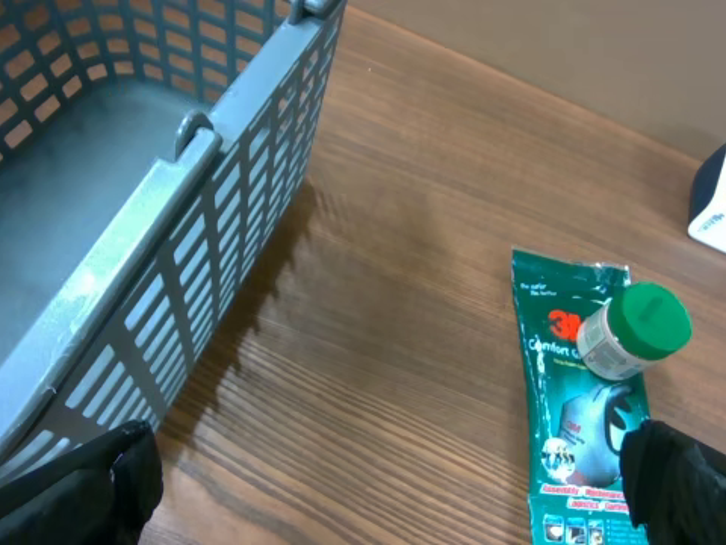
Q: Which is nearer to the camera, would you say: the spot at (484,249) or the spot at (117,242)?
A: The spot at (117,242) is the nearer one.
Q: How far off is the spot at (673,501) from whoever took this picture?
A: Roughly 8.0 cm from the viewpoint.
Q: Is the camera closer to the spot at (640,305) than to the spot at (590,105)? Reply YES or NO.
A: YES
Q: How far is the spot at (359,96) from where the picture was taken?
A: That's 61.1 cm.
